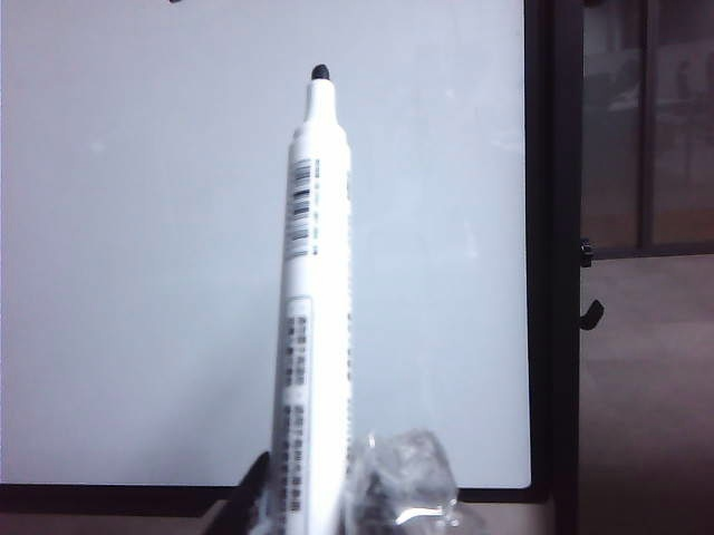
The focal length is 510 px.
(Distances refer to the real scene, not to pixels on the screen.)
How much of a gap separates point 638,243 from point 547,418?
2910 millimetres

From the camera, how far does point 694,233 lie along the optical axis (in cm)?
288.3

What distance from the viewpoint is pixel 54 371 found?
1.646 feet

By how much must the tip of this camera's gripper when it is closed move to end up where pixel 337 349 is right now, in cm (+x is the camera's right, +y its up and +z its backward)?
(0.4, 2.1, -0.2)

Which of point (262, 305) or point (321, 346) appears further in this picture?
point (262, 305)

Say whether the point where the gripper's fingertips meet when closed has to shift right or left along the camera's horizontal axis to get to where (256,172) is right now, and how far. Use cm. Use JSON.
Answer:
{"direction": "left", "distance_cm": 7.9}

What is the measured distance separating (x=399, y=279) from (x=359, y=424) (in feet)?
0.486

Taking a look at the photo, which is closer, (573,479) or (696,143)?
(573,479)

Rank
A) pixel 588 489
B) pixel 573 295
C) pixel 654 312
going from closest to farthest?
pixel 573 295 → pixel 588 489 → pixel 654 312

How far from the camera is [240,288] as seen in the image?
44.8 cm

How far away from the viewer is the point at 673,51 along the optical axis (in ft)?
8.633

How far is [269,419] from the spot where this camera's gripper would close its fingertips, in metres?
0.411

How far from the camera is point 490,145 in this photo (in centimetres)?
38.4

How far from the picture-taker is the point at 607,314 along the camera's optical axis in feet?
7.681

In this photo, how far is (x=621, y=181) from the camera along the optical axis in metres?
2.871

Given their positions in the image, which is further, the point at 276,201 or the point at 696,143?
the point at 696,143

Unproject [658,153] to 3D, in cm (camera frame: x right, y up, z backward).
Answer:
(161.7, 61.8, -279.2)

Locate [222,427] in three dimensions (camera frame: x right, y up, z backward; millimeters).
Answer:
(-137, -157, -494)

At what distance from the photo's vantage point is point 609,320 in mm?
2275

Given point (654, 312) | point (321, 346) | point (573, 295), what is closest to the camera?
point (321, 346)

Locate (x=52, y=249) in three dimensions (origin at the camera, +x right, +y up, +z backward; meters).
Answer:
(-0.280, 0.015, -0.460)

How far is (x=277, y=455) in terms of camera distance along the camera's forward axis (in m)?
0.090

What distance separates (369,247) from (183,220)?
162mm

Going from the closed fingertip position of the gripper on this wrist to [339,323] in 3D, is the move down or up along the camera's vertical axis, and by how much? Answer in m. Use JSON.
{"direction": "up", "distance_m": 0.026}

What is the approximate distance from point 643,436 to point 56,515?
61.01 inches

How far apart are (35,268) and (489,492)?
1.538 ft

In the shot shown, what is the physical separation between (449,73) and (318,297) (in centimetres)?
31.8
